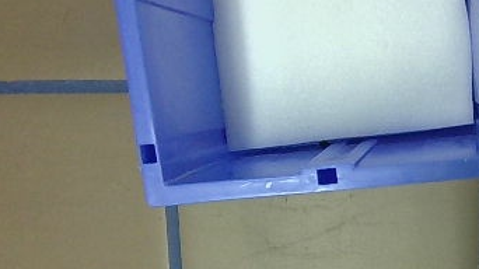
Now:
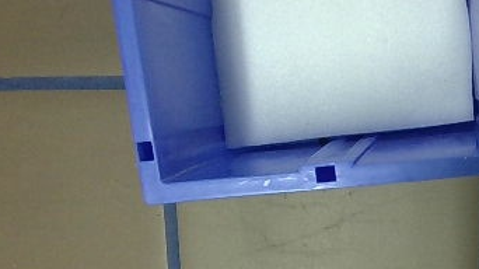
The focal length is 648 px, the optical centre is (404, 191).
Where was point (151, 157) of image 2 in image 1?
[154, 160]
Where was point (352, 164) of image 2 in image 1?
[353, 166]
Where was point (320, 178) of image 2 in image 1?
[321, 180]
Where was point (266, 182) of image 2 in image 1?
[268, 185]
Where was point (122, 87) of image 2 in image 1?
[125, 90]
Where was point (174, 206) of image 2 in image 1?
[176, 209]
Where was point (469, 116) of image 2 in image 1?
[469, 120]
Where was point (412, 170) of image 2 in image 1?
[413, 172]
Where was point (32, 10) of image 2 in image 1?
[35, 14]
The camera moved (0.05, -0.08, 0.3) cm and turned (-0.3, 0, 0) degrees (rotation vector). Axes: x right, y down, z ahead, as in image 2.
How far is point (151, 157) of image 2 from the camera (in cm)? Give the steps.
Same point in image 1: (154, 160)
Lens distortion: small
Corrected for the turn = (154, 160) rotated by (0.3, 0, 0) degrees = (154, 157)
Parallax in x = 154 − 151 = 3 px, too small to triangulate
Depth ≈ 34.8 cm
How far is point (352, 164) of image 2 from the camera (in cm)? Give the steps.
Same point in image 1: (353, 166)
Lens distortion: small
Corrected for the turn = (353, 166) rotated by (0.3, 0, 0) degrees = (353, 163)
Parallax in x = 353 − 352 = 1 px, too small to triangulate
Depth ≈ 34.4 cm
